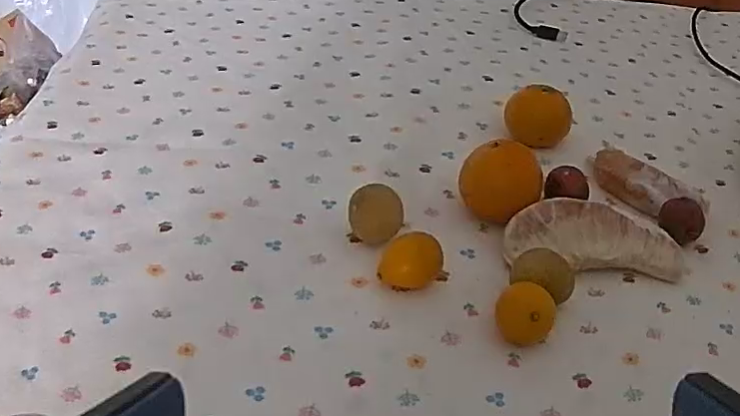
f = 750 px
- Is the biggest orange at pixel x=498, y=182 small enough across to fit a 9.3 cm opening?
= Yes
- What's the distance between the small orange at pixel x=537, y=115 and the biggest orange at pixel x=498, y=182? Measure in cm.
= 8.5
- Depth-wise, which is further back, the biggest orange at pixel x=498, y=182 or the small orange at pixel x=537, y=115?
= small orange
